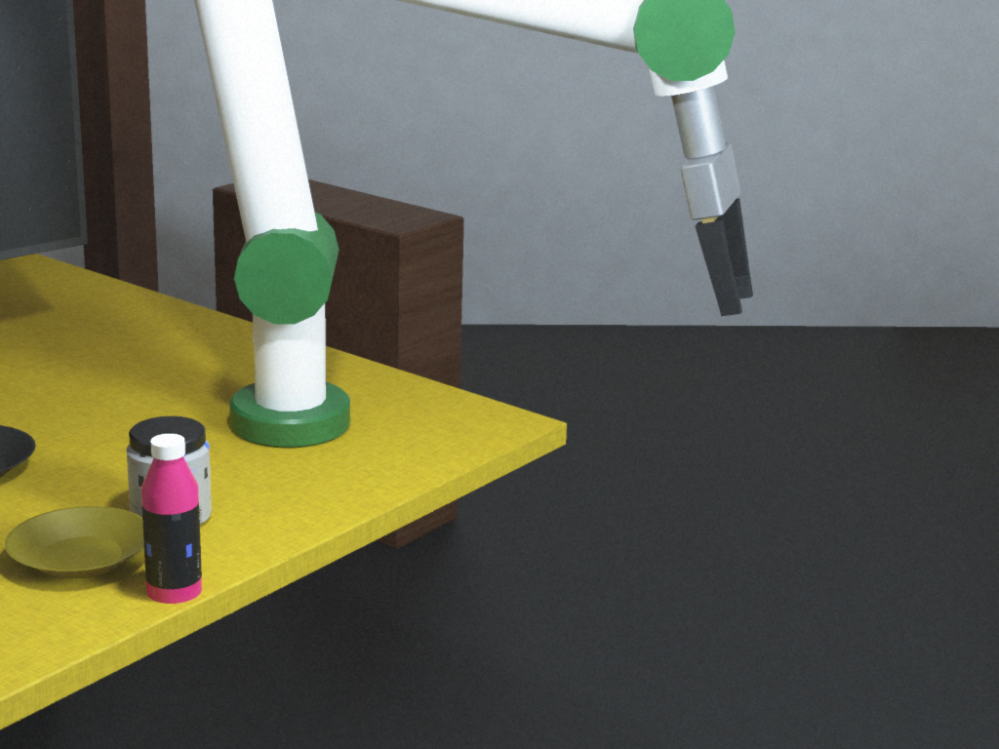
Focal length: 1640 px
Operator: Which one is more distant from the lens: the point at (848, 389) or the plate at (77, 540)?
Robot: point at (848, 389)
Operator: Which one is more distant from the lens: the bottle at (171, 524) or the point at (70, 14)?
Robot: point at (70, 14)
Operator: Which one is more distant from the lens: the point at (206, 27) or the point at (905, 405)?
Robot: point at (905, 405)
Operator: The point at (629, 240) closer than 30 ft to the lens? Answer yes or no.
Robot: yes
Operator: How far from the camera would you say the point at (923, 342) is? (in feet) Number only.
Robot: 15.2
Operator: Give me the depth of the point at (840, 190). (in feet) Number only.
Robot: 15.1
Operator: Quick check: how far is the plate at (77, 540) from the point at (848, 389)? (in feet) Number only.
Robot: 9.7
